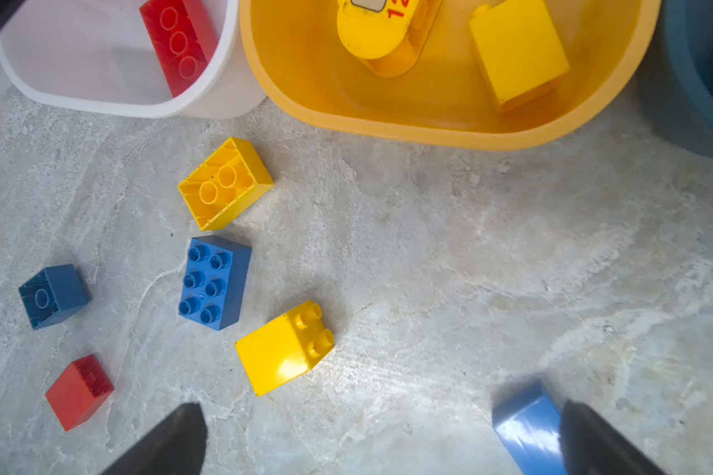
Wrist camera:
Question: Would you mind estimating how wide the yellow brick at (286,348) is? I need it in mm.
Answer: About 31 mm.

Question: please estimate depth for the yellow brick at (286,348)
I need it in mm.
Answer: About 204 mm.

